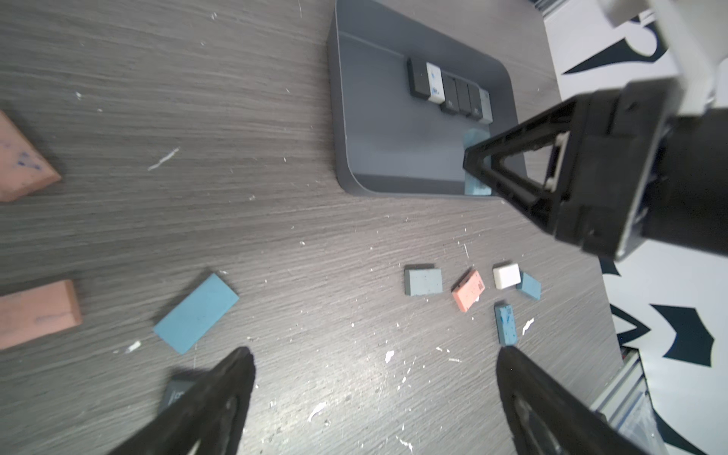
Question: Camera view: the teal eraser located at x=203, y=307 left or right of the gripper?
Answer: left

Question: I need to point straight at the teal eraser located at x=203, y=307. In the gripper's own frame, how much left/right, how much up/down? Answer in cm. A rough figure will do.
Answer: left 11, down 4

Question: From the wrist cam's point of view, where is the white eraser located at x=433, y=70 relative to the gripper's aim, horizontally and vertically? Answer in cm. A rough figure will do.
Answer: right 8, up 10

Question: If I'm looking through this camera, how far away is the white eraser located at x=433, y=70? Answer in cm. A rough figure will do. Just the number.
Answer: 33

